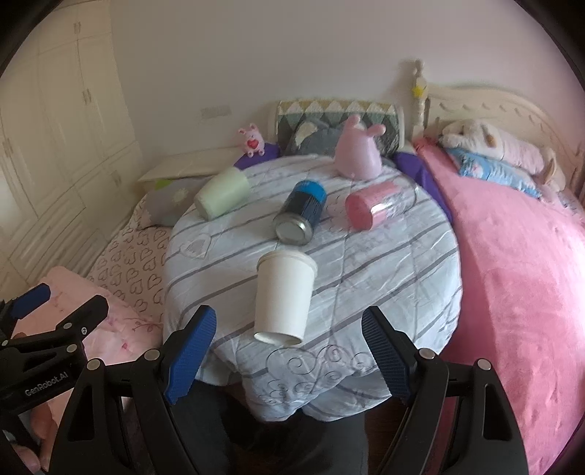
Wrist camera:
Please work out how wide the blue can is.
6.2 cm.

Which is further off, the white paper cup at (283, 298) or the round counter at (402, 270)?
The round counter.

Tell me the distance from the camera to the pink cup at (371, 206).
32.1 cm.

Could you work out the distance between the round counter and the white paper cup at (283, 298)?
18.1 cm.

